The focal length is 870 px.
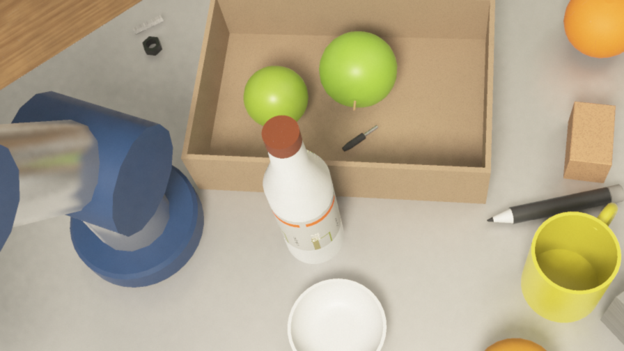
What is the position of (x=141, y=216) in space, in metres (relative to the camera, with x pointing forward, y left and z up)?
(0.768, 0.152, -0.036)

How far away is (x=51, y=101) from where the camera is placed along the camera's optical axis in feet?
2.461

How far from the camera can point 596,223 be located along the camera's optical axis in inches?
29.97

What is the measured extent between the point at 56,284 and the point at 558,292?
500 millimetres

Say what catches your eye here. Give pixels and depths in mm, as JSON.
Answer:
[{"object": "mug", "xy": [571, 264], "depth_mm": 835}, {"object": "bottle", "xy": [301, 193], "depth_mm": 731}, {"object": "box", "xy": [589, 142], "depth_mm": 842}, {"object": "plug", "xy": [358, 139], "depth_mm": 912}]

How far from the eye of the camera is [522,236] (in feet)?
2.811

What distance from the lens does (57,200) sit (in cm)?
66.3

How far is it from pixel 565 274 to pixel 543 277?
100 millimetres

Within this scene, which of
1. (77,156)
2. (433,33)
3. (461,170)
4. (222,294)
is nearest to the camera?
(77,156)

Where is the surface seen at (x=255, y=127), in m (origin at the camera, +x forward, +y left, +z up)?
(0.941, 0.061, 0.052)

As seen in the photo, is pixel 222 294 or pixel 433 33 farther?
pixel 433 33

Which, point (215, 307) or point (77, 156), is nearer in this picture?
point (77, 156)

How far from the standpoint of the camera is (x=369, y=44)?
0.875 m

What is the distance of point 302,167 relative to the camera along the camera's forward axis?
2.328ft

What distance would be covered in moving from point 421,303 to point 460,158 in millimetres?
160

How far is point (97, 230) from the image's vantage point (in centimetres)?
81.8

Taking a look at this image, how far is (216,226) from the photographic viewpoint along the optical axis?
90.1 centimetres

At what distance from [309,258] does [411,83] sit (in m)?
0.229
